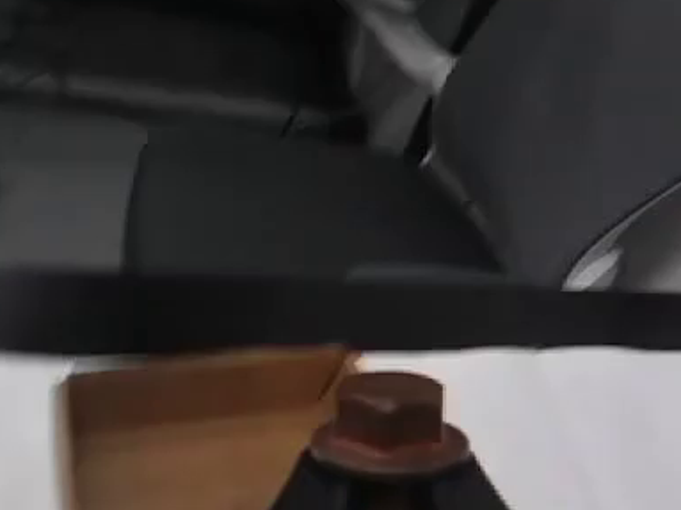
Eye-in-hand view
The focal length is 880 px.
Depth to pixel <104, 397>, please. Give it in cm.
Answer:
43.9 cm.
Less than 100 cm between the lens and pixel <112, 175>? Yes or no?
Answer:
No.
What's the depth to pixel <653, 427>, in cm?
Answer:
56.2 cm.
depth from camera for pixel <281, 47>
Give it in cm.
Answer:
222.2 cm.
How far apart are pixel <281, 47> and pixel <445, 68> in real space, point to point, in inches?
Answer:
42.2 in.
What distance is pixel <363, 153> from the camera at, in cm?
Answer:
125.5 cm.
